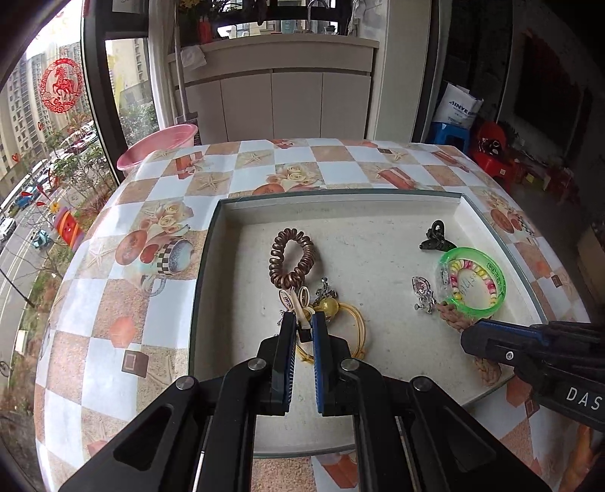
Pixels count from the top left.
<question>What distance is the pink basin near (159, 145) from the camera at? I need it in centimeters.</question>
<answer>86.8</answer>
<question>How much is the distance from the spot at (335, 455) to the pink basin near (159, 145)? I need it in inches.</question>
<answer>48.9</answer>
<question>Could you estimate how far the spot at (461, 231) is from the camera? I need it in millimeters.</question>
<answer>241</answer>
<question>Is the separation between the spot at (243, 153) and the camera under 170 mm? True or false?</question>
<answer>False.</answer>
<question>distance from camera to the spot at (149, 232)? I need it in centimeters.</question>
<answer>22.5</answer>
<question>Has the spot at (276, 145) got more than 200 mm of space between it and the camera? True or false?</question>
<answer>True.</answer>
